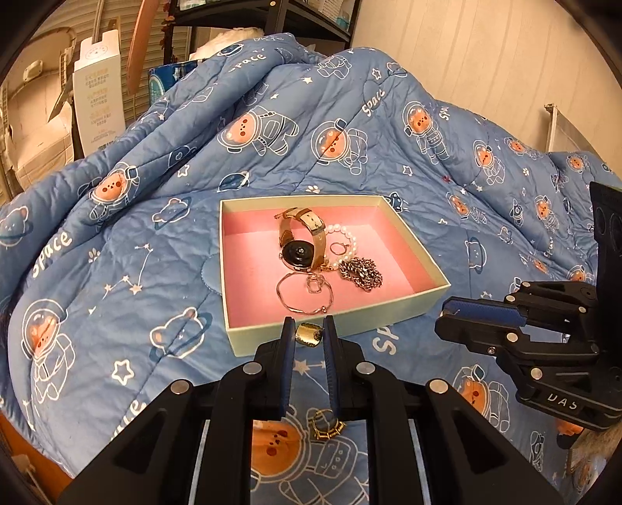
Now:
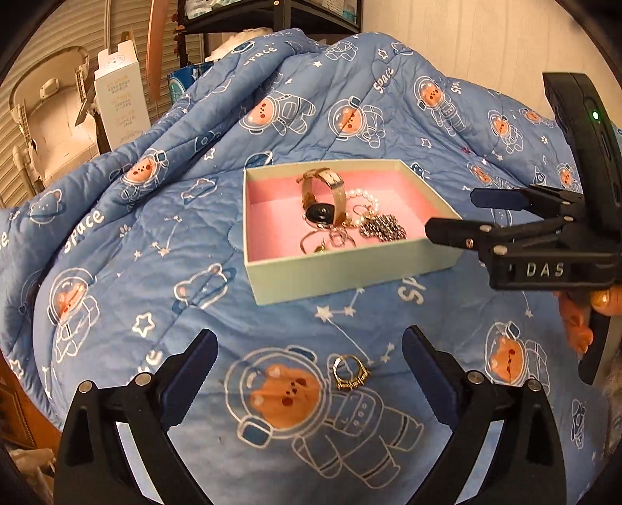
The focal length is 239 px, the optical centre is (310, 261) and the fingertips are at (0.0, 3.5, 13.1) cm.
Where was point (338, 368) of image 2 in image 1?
[316, 420]
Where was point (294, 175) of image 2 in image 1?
[272, 209]
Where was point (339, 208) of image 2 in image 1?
[318, 252]
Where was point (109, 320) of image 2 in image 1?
[85, 362]
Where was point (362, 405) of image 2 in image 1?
[339, 451]
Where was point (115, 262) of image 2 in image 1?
[85, 294]
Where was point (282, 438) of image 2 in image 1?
[269, 482]
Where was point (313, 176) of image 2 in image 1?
[294, 218]
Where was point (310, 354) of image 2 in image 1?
[290, 408]
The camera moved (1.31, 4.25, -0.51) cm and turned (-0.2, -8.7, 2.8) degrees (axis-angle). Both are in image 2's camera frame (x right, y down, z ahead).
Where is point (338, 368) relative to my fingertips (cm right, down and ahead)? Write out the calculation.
Same point in image 1: (316, 420)
Lens distortion: too large to triangulate
Estimated depth: about 14.9 cm
Right of the camera: about 1.9 cm
Down from the camera: about 7.2 cm
Offset = (right, down, depth) - fingertips = (1.9, 7.2, 14.9) - (0.0, 3.5, 13.1) = (1.9, 3.7, 1.8) cm
Is that point where the fingertips would close? no
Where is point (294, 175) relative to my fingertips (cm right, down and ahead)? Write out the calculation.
Same point in image 1: (272, 209)
Lens distortion: too large to triangulate
Estimated depth: about 26.5 cm
Right of the camera: about -1.9 cm
Down from the camera: about -10.0 cm
Offset = (right, down, depth) - fingertips = (-1.9, -10.0, 26.5) - (0.0, 3.5, 13.1) = (-1.9, -13.5, 13.4) cm
Is that point where the fingertips would close? no
